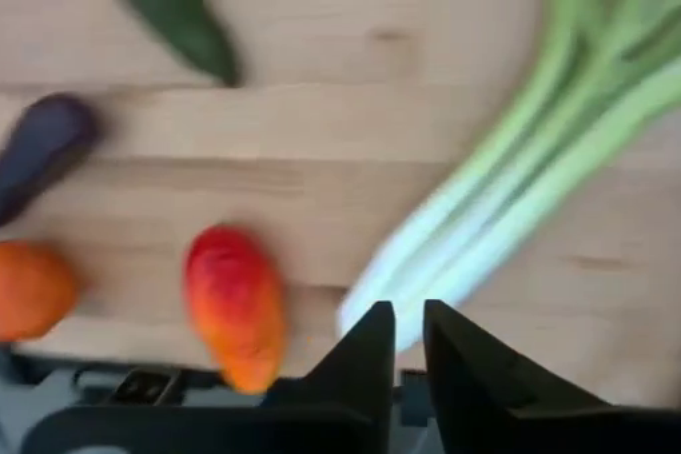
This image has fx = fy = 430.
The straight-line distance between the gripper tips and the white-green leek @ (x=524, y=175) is 17 centimeters.
